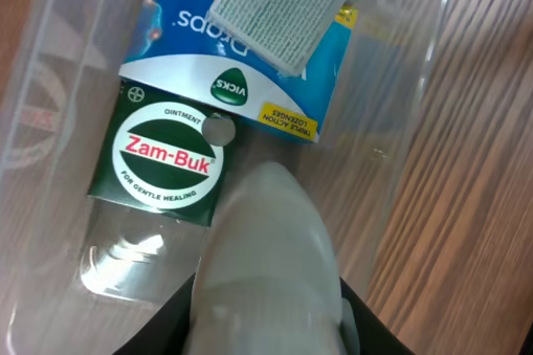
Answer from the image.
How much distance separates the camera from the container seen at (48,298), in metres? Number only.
0.200

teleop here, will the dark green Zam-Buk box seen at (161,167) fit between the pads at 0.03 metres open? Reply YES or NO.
NO

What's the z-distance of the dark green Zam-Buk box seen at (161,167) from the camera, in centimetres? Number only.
17.6

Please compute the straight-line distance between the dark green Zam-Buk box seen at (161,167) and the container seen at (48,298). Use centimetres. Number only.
11.1

